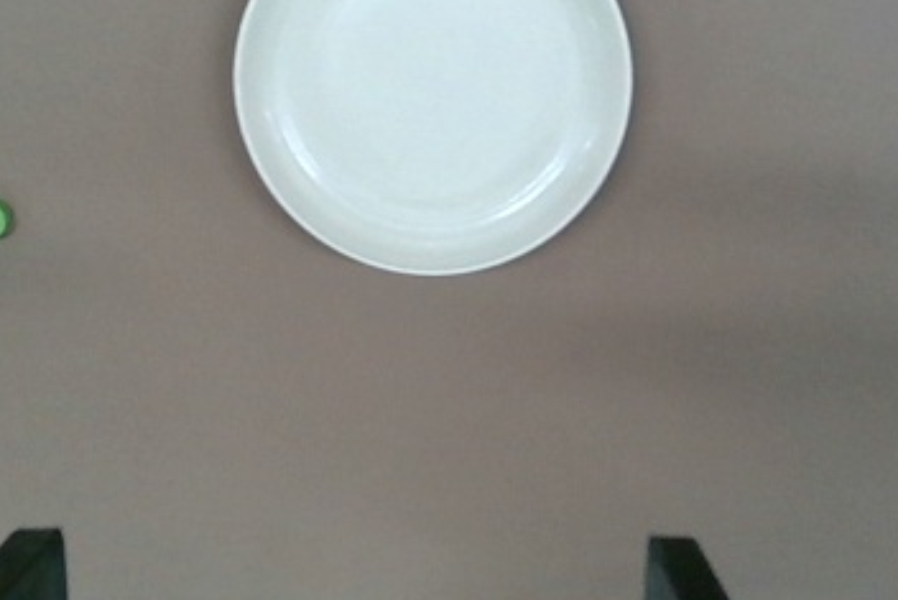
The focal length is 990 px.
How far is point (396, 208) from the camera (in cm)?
52.8
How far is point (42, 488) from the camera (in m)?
0.585
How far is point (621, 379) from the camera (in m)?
0.560
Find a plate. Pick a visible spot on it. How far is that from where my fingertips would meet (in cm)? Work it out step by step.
Where the fingertips would meet: at (364, 557), depth: about 16.4 cm
Plate: at (432, 72), depth: about 51.3 cm
Forward = object depth - fingertip depth = 51.3 - 16.4 = 34.9 cm
Right of the fingertips: about 1.2 cm
Down from the fingertips: about -12.5 cm
Straight-line distance = sqrt(forward^2 + right^2 + down^2) = sqrt(34.9^2 + 1.2^2 + (-12.5)^2) = 37.1 cm
